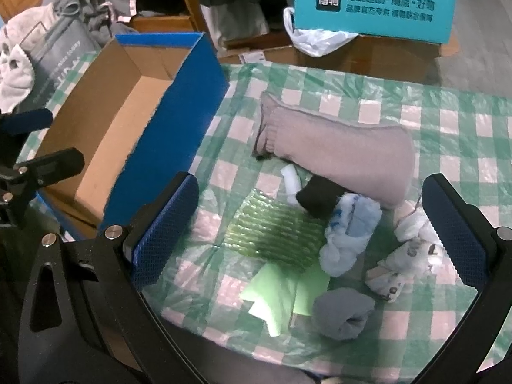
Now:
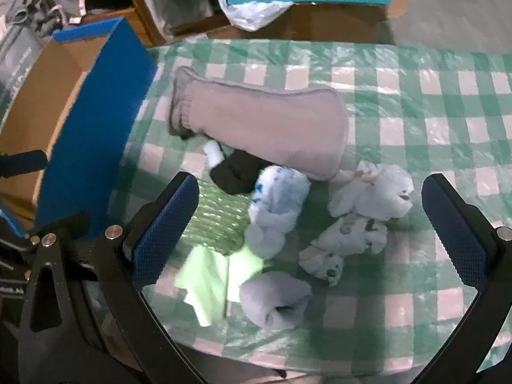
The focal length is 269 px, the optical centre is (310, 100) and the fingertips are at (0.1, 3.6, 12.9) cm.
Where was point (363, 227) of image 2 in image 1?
[426, 251]
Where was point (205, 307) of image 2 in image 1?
[277, 319]
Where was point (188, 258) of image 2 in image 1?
[259, 273]
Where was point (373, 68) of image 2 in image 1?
[437, 109]
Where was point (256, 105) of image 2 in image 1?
[339, 137]
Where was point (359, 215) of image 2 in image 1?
[423, 240]
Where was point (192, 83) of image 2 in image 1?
[277, 109]
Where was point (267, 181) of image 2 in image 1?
[346, 207]
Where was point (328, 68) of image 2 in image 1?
[398, 105]
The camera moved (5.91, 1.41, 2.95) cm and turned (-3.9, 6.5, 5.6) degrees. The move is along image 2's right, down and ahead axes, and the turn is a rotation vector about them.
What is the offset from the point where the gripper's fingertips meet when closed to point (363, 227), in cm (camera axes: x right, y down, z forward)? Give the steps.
Match in image 1: (426, 251)
Lens distortion: too large to triangulate
Depth ≈ 21.8 cm
Right of the camera ≈ 4.7 cm
Down from the camera ≈ 11.4 cm
Offset = (right, down, depth) − fingertips = (4.7, 11.4, 21.8) − (0.1, 3.6, 12.9) = (4.6, 7.8, 8.9) cm
If I closed now, would that point be between the fingertips? no
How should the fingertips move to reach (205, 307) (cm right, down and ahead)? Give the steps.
Match in image 1: (277, 319)
Lens distortion: too large to triangulate
Depth ≈ 17.9 cm
Right of the camera ≈ -9.7 cm
Down from the camera ≈ 19.1 cm
Offset = (right, down, depth) − fingertips = (-9.7, 19.1, 17.9) − (0.1, 3.6, 12.9) = (-9.8, 15.5, 5.0) cm
If I closed now, would that point be between the fingertips? no
